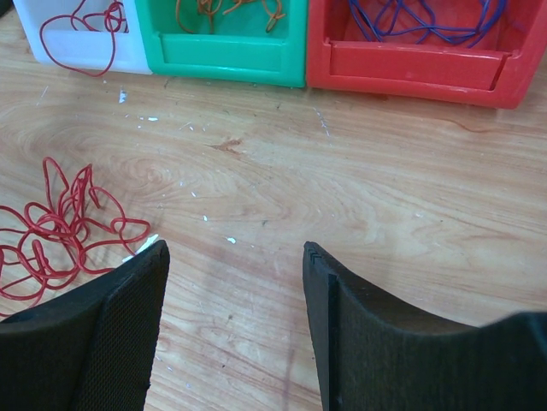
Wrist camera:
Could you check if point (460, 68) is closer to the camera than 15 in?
yes

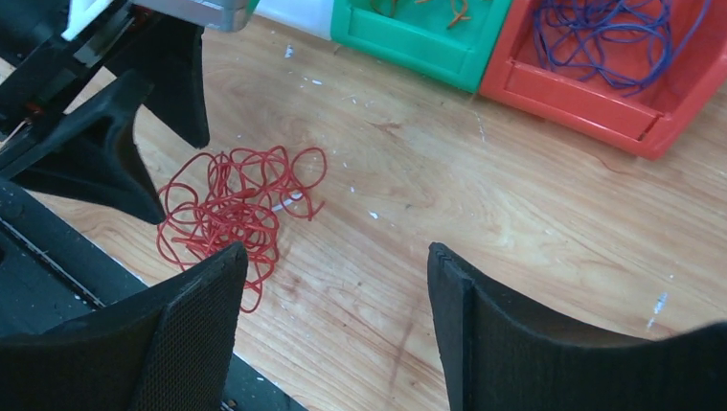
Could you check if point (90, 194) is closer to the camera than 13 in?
yes

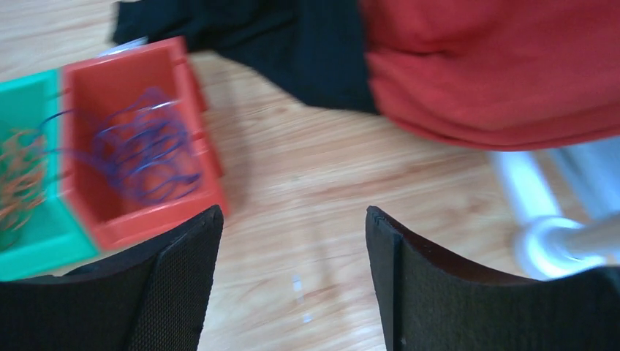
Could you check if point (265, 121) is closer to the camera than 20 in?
yes

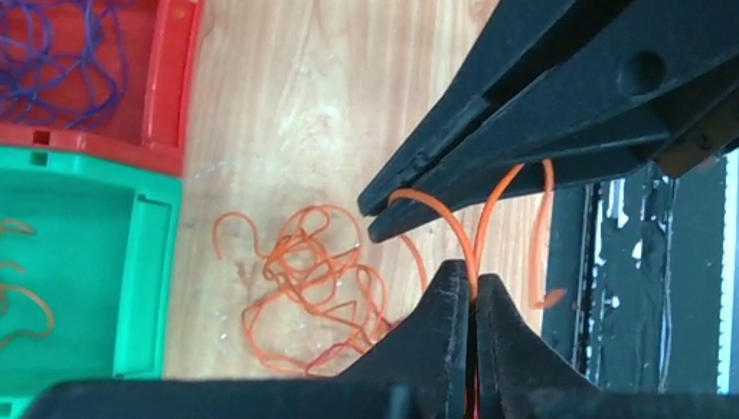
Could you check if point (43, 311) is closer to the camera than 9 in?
no

